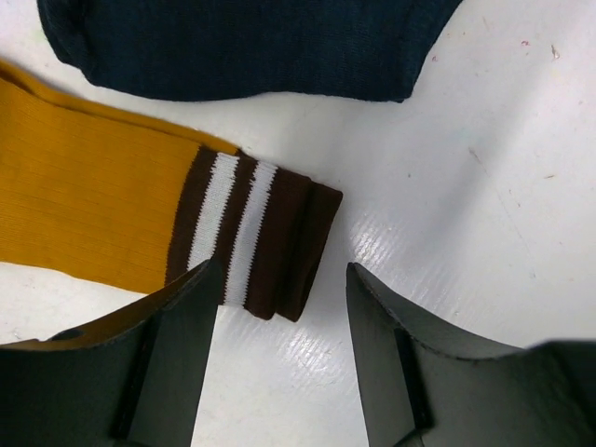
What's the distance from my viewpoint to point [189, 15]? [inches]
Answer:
6 in.
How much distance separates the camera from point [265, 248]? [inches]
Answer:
7 in.
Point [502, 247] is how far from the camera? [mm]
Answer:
185 mm.
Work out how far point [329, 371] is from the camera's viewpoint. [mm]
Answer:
196 mm.
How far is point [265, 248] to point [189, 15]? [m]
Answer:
0.11 m.
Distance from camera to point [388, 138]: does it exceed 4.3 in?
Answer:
Yes.
